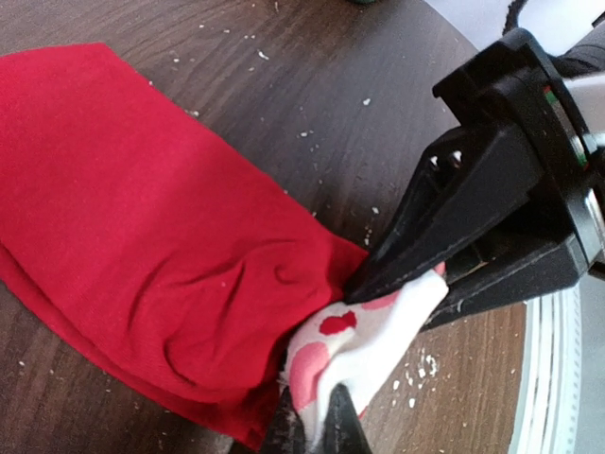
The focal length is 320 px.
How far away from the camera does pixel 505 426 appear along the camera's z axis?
0.486 ft

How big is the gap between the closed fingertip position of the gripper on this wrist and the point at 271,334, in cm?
2.6

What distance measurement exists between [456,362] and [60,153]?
19.4 centimetres

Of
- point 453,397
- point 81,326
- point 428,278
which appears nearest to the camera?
point 81,326

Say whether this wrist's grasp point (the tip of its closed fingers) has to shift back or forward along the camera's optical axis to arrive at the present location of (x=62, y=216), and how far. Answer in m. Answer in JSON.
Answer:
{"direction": "back", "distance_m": 0.017}

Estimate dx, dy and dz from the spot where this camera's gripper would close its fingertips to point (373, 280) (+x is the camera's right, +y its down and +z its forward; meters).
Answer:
(0.019, -0.038, 0.005)

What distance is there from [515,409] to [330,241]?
172 millimetres

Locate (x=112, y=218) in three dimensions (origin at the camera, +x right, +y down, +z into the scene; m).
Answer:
(-0.061, -0.005, 0.085)

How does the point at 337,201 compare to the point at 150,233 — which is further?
the point at 337,201

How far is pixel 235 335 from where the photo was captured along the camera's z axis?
0.090m

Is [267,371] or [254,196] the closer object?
[267,371]

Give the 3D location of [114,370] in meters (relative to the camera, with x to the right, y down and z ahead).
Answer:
(-0.058, 0.040, 0.076)

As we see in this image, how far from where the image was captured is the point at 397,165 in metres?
0.172

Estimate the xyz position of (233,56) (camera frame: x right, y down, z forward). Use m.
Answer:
(-0.040, -0.092, 0.142)

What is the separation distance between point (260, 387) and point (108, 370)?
0.048 m

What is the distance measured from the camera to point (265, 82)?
146mm

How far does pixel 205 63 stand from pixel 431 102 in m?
0.175

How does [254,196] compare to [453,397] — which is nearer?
[254,196]

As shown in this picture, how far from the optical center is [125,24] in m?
0.117

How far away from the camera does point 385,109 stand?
187 mm

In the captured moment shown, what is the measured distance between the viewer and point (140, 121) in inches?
3.93

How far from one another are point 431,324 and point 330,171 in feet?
0.267

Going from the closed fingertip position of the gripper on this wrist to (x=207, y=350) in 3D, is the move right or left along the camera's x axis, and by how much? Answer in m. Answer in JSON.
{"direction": "left", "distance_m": 0.031}

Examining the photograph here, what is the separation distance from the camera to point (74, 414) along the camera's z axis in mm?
66

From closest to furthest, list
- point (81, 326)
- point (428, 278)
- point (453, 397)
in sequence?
point (81, 326)
point (428, 278)
point (453, 397)

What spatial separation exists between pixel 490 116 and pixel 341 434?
0.323 ft

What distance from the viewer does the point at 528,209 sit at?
0.315 feet
